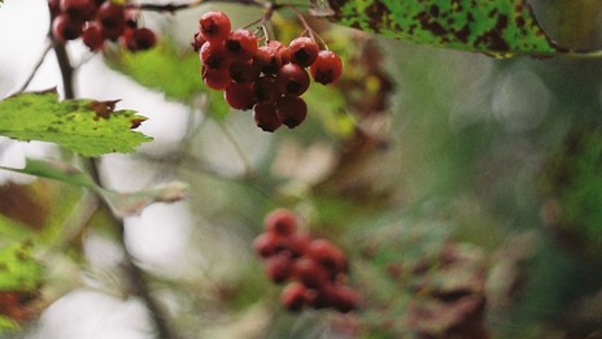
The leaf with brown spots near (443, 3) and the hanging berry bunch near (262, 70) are 5.9 cm apart.
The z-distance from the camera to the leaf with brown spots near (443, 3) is 33.9 cm.
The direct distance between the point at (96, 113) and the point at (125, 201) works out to 4.3 cm.
